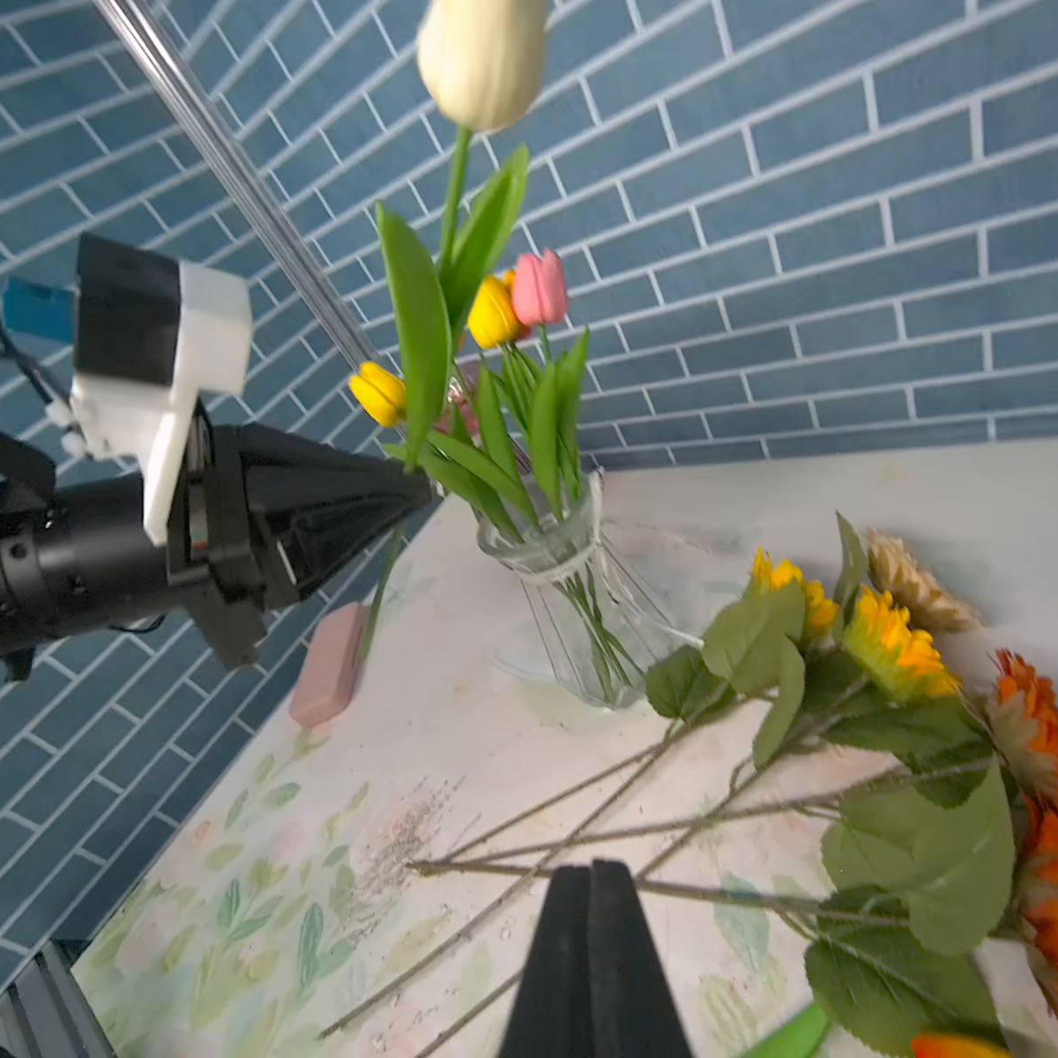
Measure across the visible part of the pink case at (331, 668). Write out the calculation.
Real size ~ 15.9 cm
Opposite edges: (309, 728), (358, 601)
Apparent size = sqrt((358 - 309)**2 + (728 - 601)**2) = 136 px
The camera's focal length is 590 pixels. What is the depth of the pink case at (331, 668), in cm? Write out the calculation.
Depth = focal length * real size / apparent size = 590 * 15.9 / 136 = 69.0 cm
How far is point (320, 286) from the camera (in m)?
0.82
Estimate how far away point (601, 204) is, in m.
0.58
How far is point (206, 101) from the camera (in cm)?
70.3
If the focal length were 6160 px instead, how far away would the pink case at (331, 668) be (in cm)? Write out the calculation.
Depth = focal length * real size / apparent size = 6160 * 15.9 / 136 = 720.2 cm
